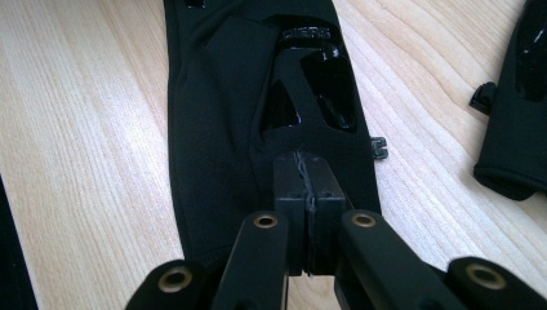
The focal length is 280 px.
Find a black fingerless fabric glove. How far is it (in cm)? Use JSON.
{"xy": [265, 102], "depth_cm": 14.1}
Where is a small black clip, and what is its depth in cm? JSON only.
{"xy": [483, 97], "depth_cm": 14.4}
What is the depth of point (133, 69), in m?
0.162
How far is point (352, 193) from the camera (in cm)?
11.7
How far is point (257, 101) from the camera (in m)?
0.142
